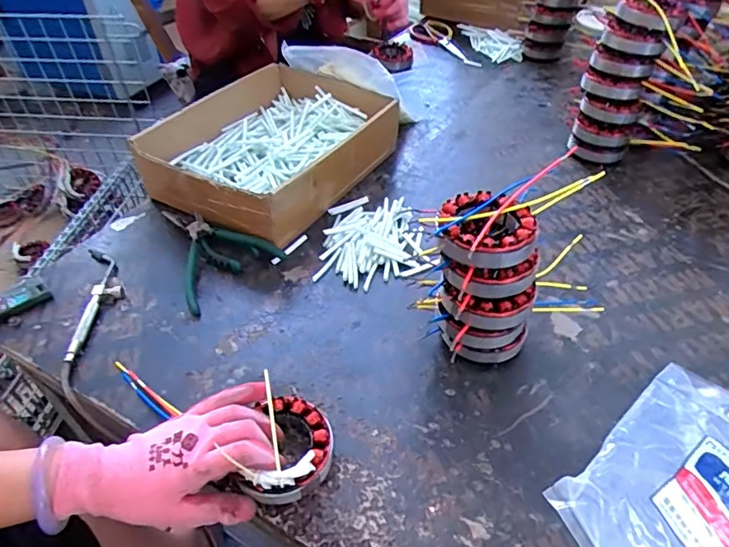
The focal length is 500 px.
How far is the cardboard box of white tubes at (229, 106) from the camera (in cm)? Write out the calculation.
Edge pixels: (175, 209), (383, 95)
True size ≈ 35.7 cm
Apparent size = √((383 − 175)² + (209 − 95)²) = 237 px
Depth = focal length × true size ÷ apparent size = 500 × 35.7 ÷ 237 = 75.3 cm
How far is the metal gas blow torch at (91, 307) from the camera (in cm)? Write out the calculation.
Edge pixels: (99, 251), (73, 363)
True size ≈ 13.4 cm
Apparent size = √((99 − 73)² + (363 − 251)²) = 115 px
Depth = focal length × true size ÷ apparent size = 500 × 13.4 ÷ 115 = 58.3 cm
